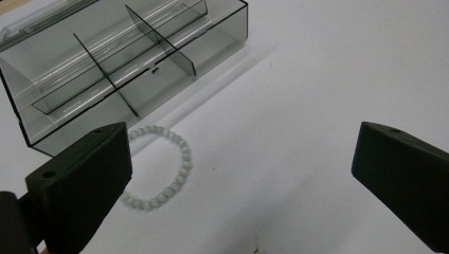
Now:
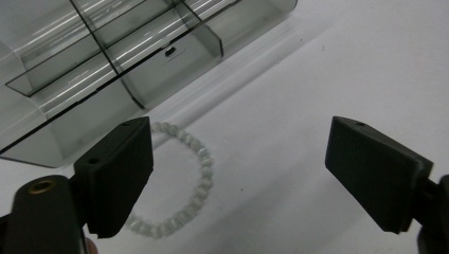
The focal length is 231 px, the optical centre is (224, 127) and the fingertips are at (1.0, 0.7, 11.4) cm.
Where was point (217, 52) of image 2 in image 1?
[191, 72]
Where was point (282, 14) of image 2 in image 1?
[239, 43]
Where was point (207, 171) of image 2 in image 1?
[187, 157]
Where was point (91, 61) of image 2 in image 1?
[96, 86]
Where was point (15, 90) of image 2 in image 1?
[38, 109]
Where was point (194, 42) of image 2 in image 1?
[173, 66]
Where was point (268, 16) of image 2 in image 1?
[229, 45]
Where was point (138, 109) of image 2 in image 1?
[133, 117]
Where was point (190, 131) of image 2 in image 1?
[173, 130]
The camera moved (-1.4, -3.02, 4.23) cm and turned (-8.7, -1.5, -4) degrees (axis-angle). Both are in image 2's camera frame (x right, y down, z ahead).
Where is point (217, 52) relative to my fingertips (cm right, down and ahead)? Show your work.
Match in image 1: (191, 72)
Lens distortion: small
With the camera's turn undone = (191, 72) rotated by (8.7, 1.5, 4) degrees = (201, 31)
Disparity in y = 31 - 52 = -21 px
Pixels from centre = 31 - 127 = -96 px
Depth = (focal length * move down - pixels from centre * move ahead) / disparity = (231 * (-3.02) - (-96) * 4.23) / (-21) = (-697.62 - (-406.08)) / (-21) = -291.54 / (-21) = 13.9 cm
Right of the camera = (x - centre x) * depth / focal length = (217 - 224) * 13.9 / 231 = -0.4 cm
Down from the camera = (y - centre y) * depth / focal length = (52 - 127) * 13.9 / 231 = -4.5 cm
From the fingertips = (right, down, depth) - fingertips = (-0.4, -4.5, 13.9) - (1.0, 0.7, 11.4) = (-1.4, -5.2, 2.5) cm
Between the fingers? no
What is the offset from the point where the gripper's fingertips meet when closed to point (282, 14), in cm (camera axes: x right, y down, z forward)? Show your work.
Match in image 1: (239, 43)
Lens distortion: small
With the camera's turn undone = (239, 43) rotated by (8.7, 1.5, 4) degrees = (254, 2)
Disparity in x = 254 - 282 = -28 px
Pixels from centre = 254 - 224 = 30 px
Depth = (focal length * move right - pixels from centre * move ahead) / disparity = (231 * (-1.4) - 30 * 4.23) / (-28) = (-323.4 - 126.9) / (-28) = -450.3 / (-28) = 16.1 cm
Right of the camera = (x - centre x) * depth / focal length = (282 - 224) * 16.1 / 231 = 4.0 cm
Down from the camera = (y - centre y) * depth / focal length = (14 - 127) * 16.1 / 231 = -7.9 cm
From the fingertips = (right, down, depth) - fingertips = (4.0, -7.9, 16.1) - (1.0, 0.7, 11.4) = (3.0, -8.6, 4.7) cm
Between the fingers? no
